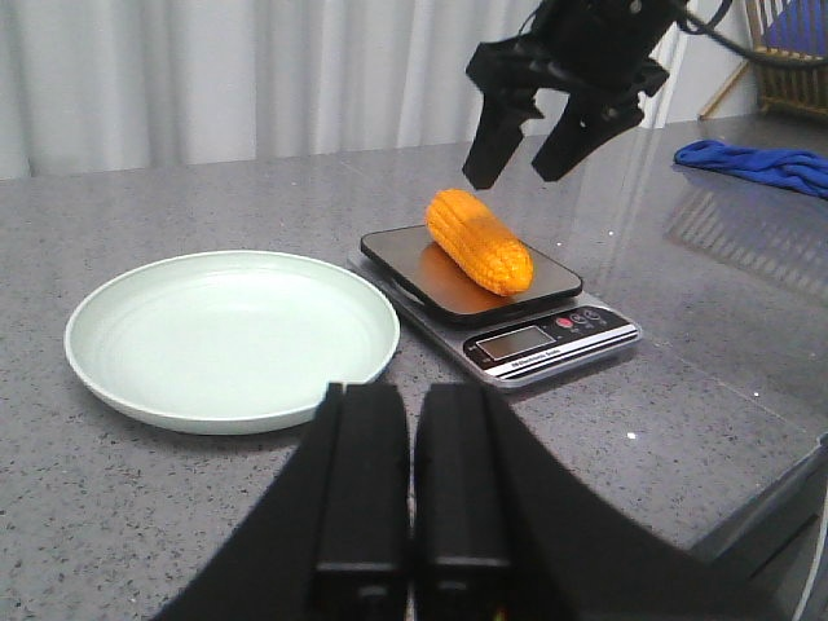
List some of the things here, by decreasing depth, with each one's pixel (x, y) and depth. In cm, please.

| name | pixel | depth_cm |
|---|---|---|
| blue cloth | [805, 172] | 88.9 |
| digital kitchen scale | [546, 330] | 43.5 |
| white plate | [223, 342] | 41.3 |

